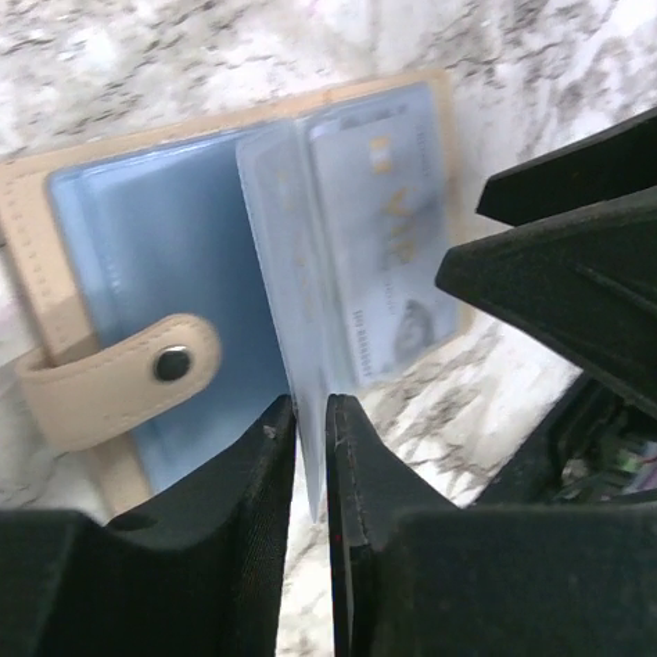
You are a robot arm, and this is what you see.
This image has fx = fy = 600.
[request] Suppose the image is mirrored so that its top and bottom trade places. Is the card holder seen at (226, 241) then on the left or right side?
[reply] left
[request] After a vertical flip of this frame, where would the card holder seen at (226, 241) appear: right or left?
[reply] left
